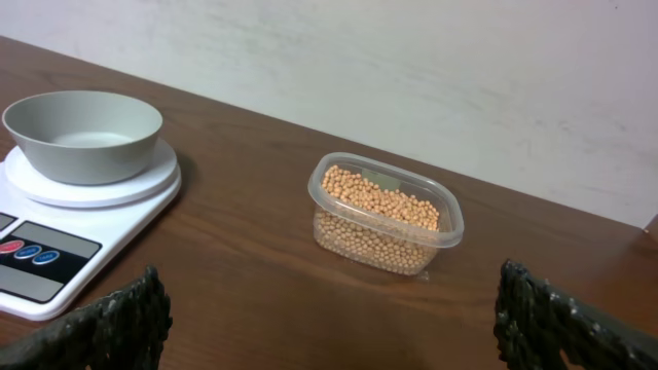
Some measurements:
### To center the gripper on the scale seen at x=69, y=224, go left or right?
I'm going with left.

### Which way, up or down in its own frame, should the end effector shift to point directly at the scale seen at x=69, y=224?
The gripper should go down.

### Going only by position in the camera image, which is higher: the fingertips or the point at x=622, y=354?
The fingertips are higher in the camera image.

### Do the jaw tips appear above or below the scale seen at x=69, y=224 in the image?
The jaw tips appear below the scale seen at x=69, y=224 in the image.

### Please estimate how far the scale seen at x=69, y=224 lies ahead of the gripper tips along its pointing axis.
Close to 6.5 in.

